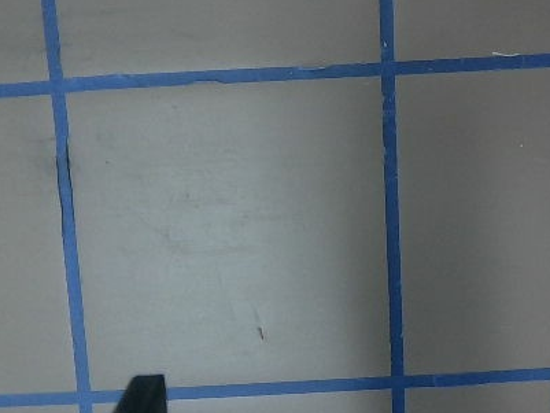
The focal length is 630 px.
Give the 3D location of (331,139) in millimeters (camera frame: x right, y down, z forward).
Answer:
(41, -49, 463)

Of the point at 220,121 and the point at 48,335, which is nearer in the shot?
the point at 220,121

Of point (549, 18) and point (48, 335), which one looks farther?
point (48, 335)

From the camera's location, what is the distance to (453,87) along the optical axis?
452mm

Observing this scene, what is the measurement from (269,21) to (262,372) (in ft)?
0.87

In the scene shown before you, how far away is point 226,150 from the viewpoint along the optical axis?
46.8cm

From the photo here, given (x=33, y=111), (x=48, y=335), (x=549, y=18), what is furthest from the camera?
(x=48, y=335)

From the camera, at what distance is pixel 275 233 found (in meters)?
0.48

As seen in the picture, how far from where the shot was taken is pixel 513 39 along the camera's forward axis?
17.45 inches

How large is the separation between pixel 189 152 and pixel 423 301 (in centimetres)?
20.8

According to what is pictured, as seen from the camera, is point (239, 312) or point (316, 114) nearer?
point (316, 114)

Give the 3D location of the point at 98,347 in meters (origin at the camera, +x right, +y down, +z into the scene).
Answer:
(-0.134, 0.107, 0.501)

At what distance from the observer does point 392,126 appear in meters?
0.46

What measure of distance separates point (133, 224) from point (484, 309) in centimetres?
27.2

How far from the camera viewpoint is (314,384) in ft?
1.64

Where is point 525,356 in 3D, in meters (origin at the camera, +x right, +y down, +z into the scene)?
(0.192, 0.115, 0.487)

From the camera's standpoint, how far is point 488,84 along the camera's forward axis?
45.0cm

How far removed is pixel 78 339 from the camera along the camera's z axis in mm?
501

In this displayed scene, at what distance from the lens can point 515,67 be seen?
44.7 centimetres

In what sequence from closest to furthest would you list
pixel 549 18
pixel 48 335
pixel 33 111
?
pixel 549 18 → pixel 33 111 → pixel 48 335

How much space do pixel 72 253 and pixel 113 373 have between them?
0.324 ft

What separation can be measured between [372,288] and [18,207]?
0.27 meters

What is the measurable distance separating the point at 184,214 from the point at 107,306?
9.2cm
